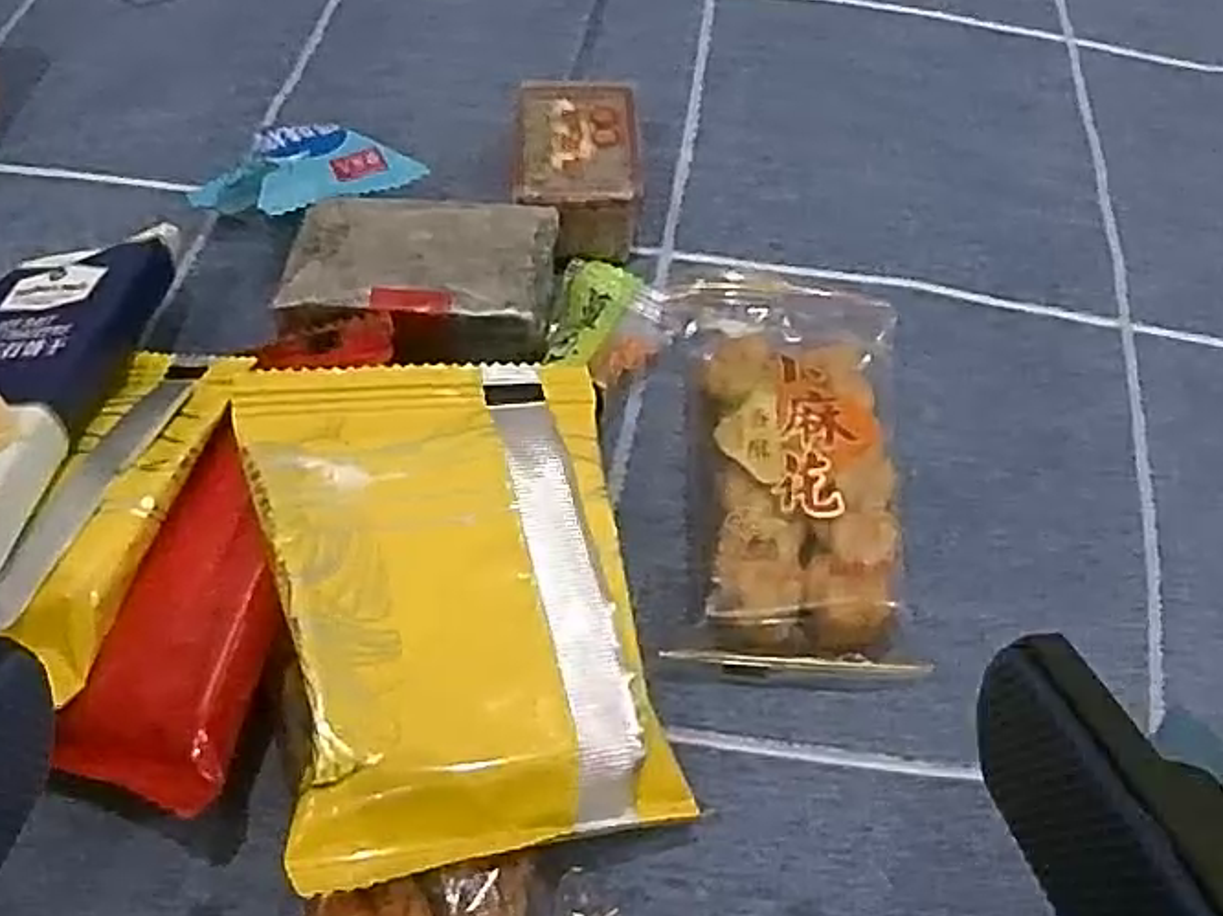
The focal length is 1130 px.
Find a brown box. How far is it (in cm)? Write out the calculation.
Location: (575, 162)
Edge pixels: (513, 169), (641, 173)
Size in pixels = √((641 − 513)² + (173 − 169)²) = 128 px
Actual size ≈ 3.2 cm
Depth = focal length × actual size / size in pixels = 1130 × 3.2 / 128 = 28.2 cm
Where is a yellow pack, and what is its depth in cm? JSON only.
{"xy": [432, 511], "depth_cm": 20.1}
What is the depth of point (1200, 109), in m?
0.320
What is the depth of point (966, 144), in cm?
31.2
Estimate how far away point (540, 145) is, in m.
0.284
